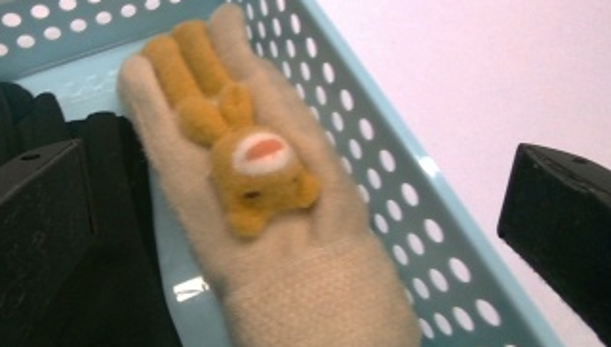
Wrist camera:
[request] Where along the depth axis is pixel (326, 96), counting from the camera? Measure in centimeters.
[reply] About 18.1 centimeters.
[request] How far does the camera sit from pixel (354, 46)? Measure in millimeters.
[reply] About 272 millimeters.
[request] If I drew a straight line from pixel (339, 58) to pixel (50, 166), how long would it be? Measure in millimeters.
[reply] About 117 millimeters.
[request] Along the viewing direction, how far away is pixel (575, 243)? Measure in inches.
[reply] About 2.9 inches.
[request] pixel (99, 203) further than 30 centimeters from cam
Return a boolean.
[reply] False
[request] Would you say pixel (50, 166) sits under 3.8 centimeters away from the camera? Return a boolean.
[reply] False
